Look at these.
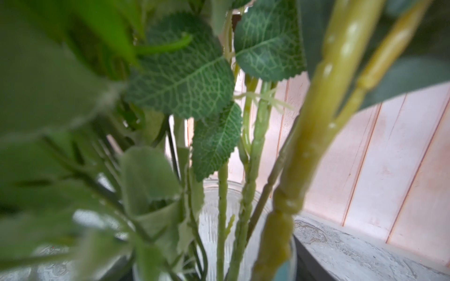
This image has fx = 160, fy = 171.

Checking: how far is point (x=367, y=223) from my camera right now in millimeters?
Estimated at 301 millimetres.

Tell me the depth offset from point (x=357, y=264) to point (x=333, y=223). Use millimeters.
70 millimetres farther.

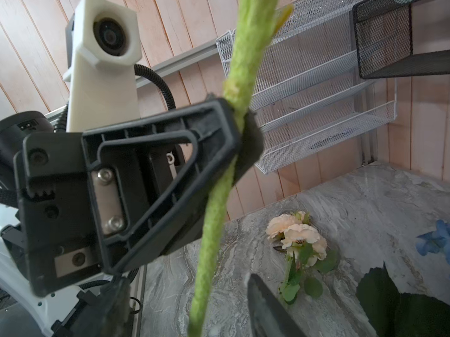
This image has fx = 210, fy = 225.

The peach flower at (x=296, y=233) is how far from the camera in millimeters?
About 447 millimetres from the camera.

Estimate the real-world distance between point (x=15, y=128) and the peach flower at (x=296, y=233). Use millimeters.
Best guess: 452 millimetres.

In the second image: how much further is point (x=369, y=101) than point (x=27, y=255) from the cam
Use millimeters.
574 millimetres behind.

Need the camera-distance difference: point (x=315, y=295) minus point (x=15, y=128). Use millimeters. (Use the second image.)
Roughly 261 millimetres farther from the camera.

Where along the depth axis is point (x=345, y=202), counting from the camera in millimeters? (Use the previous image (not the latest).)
It's about 313 millimetres away.

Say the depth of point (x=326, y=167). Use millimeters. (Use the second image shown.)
Roughly 731 millimetres from the viewpoint.

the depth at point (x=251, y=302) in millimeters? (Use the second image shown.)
Roughly 94 millimetres from the viewpoint.

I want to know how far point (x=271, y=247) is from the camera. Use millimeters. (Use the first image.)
Estimated at 65 millimetres.

